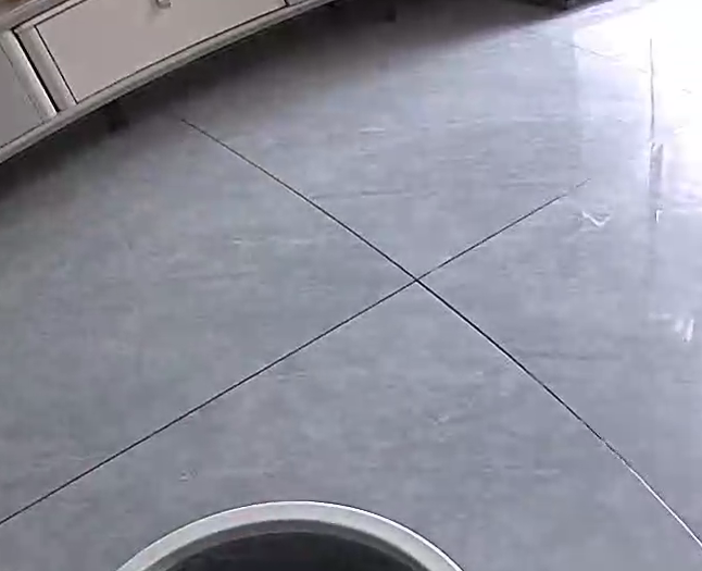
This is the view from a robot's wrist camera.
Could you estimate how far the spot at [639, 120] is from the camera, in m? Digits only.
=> 1.161
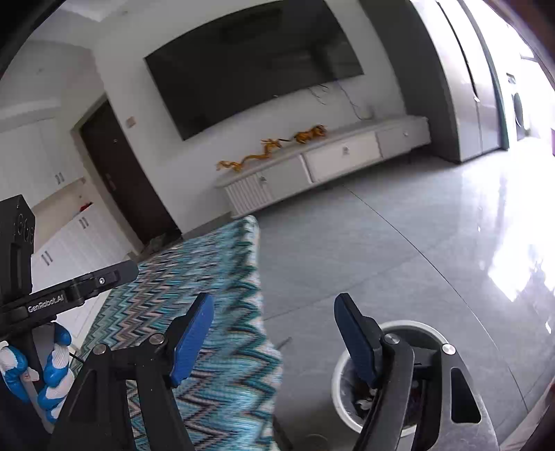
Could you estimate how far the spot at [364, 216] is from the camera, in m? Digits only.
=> 1.169
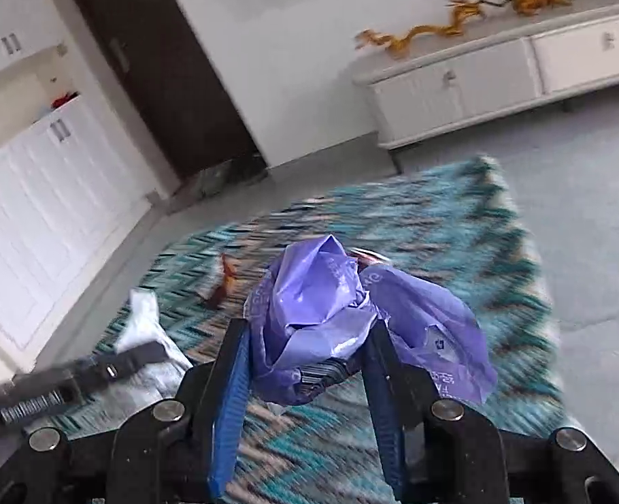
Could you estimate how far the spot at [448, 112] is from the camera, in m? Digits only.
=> 1.362
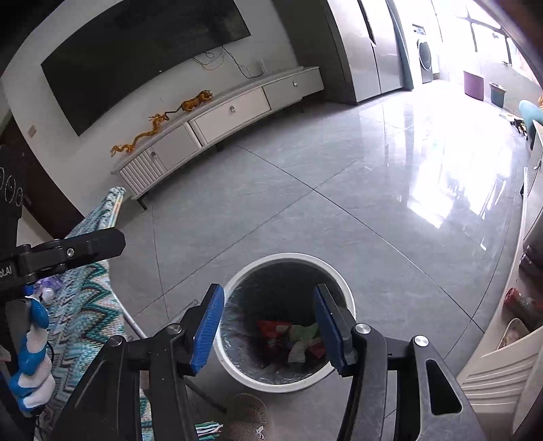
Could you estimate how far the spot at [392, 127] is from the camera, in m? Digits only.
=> 1.055
